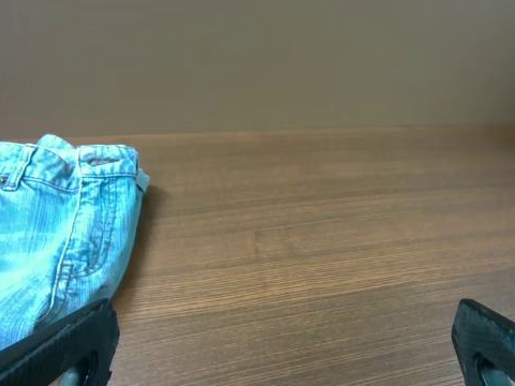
**Give the straight-line distance between the cloth @ (43, 198) and the tool tip. Tell me briefly.**
Distance is 33.9 cm.

